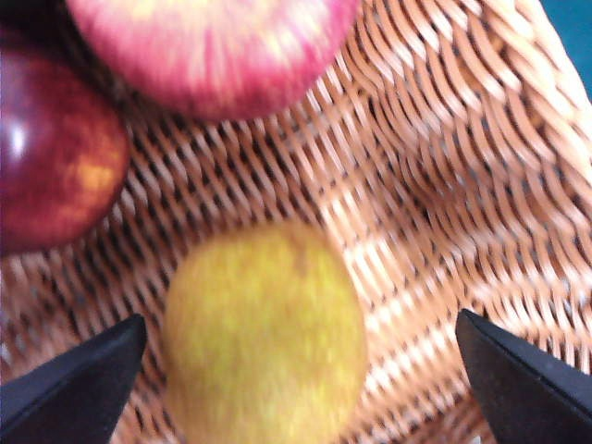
<question>Suppose the dark maroon fruit at pixel (x=51, y=157) leans over sideways onto the red apple. Which side of the dark maroon fruit at pixel (x=51, y=157) should be propped, right or left, camera's view?</question>
<answer>right</answer>
<question>Reading the image from right to left, which do you come to first, the dark maroon fruit at pixel (x=51, y=157) or the golden oval fruit?</question>
<answer>the golden oval fruit</answer>
<question>If a printer prints this photo starting from its bottom edge, which of the red apple or the dark maroon fruit at pixel (x=51, y=157) gets printed first?</question>
<answer>the dark maroon fruit</answer>
